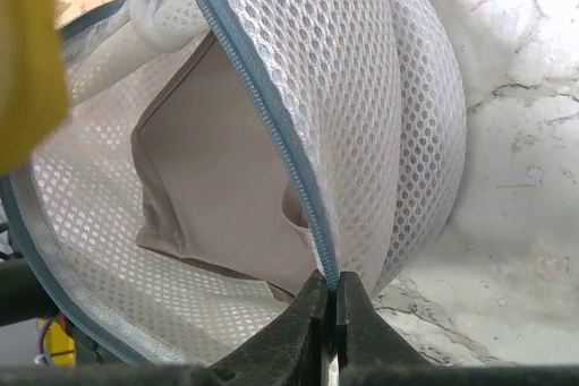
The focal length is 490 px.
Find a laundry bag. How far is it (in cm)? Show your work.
Location: (248, 164)
Opposite edges: (12, 225), (447, 39)
Size in pixels = √((447 - 12)² + (225 - 39)²) = 473 px
True size ≈ 18.6 cm
Depth = focal length × true size / size in pixels = 490 × 18.6 / 473 = 19.3 cm
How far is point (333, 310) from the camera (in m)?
0.115
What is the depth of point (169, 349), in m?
0.189
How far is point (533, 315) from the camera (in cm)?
21.3
